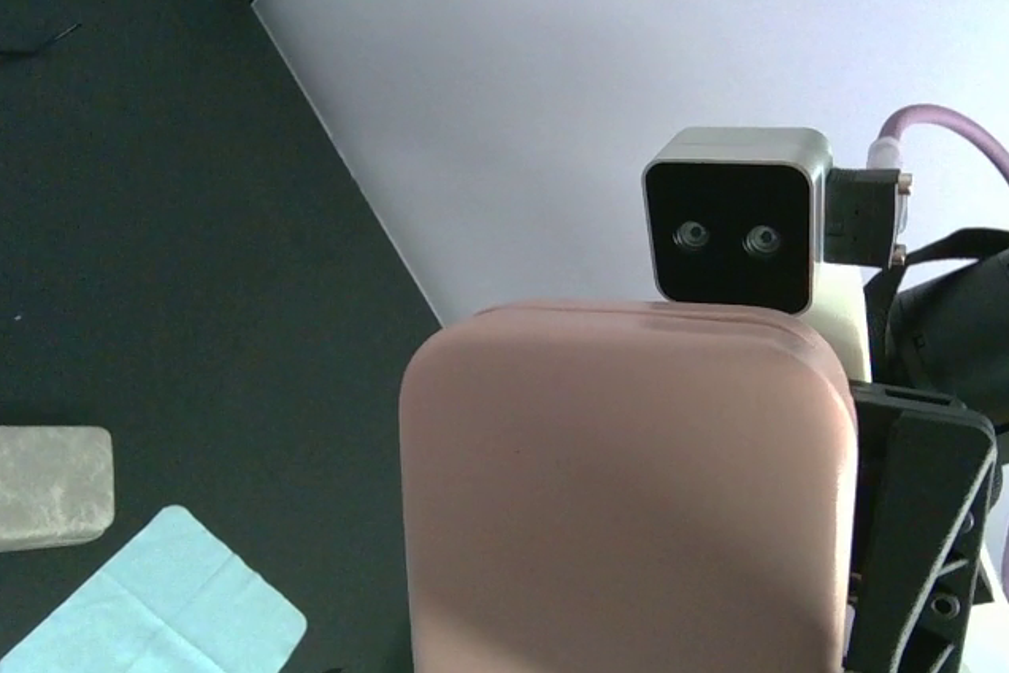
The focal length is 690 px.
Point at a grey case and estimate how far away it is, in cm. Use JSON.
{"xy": [15, 483], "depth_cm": 38.6}
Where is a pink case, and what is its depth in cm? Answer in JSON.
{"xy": [630, 432], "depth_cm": 8.5}
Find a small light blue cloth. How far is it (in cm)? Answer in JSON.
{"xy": [173, 629], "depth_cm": 44.8}
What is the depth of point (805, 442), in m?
0.081
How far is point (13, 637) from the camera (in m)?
0.386
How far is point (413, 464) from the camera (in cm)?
9.1
